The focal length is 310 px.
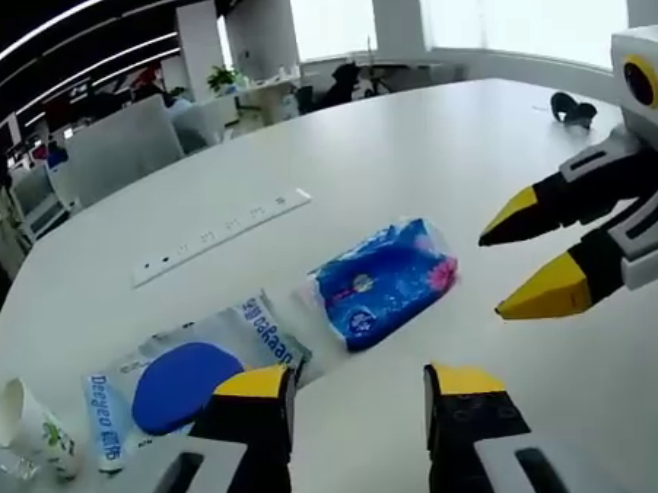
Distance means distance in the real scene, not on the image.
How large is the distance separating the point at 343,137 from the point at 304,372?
59.5 cm

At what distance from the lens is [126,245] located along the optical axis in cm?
46.8

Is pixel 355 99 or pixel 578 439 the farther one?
pixel 355 99

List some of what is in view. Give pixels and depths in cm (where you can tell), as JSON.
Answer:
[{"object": "paper cup", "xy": [35, 426]}, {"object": "blue disc", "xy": [186, 382], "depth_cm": 21.9}, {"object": "flush power strip", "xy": [222, 234], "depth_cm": 42.8}, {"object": "white table", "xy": [480, 149], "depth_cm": 53.0}, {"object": "blue wipes pack", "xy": [381, 283], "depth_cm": 27.2}]

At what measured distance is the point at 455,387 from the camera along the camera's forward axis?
0.274 feet

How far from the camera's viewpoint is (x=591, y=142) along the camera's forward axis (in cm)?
51.4

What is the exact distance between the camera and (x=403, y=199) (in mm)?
418

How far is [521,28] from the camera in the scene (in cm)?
143.2

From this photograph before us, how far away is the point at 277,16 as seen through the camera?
12.103 ft

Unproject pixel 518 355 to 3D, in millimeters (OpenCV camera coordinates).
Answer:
(146, 86, 197)

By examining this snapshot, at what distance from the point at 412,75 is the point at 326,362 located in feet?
7.936

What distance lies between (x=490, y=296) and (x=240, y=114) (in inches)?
205.84

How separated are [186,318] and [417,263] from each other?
0.247 meters

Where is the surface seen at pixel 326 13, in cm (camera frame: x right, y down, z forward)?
(-8.3, -279.6, 296.0)

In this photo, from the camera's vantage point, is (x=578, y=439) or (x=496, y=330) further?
(x=496, y=330)

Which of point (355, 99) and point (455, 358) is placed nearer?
point (455, 358)

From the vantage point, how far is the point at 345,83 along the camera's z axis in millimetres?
2247

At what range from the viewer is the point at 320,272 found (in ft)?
0.826
